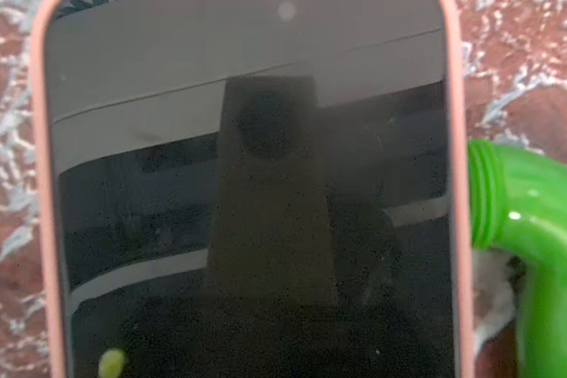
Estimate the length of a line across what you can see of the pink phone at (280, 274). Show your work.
Actual span ≈ 7.4 cm
Edge pixels: (46, 285), (468, 267)
Span in the image = √((468 - 46)² + (285 - 267)²) = 422 px
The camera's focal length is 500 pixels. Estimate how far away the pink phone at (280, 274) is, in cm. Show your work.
Distance = focal length × actual span / span in the image = 500 × 7.4 / 422 = 8.8 cm
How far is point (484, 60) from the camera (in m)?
0.11
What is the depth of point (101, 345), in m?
0.09
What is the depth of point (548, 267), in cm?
9.0
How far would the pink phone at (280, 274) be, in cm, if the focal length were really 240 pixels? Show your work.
Distance = focal length × actual span / span in the image = 240 × 7.4 / 422 = 4.2 cm
